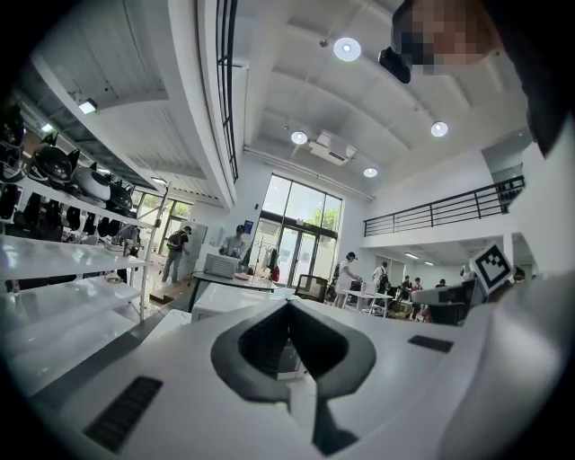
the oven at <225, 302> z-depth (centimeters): 39
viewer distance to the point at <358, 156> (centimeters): 492
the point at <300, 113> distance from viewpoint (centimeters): 383
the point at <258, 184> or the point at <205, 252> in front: point at <205, 252>
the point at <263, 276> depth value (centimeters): 454
